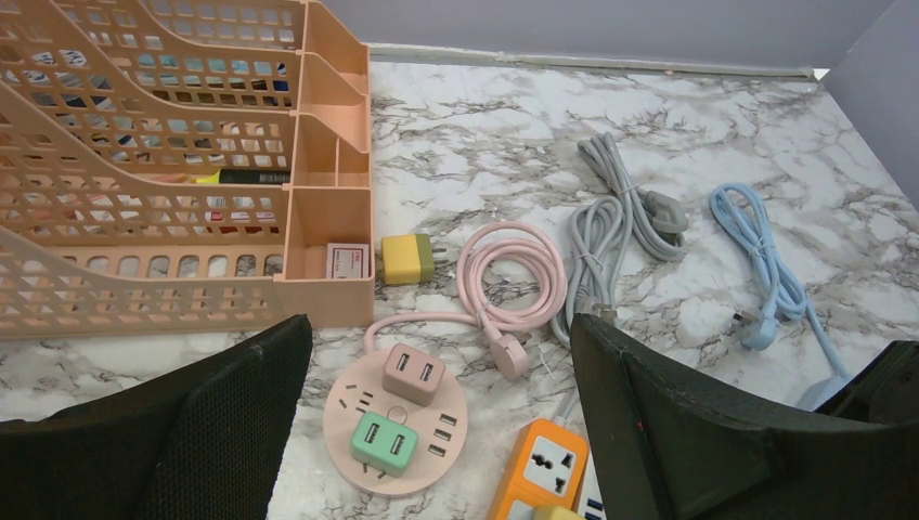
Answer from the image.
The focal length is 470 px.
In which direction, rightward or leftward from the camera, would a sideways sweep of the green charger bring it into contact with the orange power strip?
rightward

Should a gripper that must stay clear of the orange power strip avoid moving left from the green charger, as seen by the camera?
no

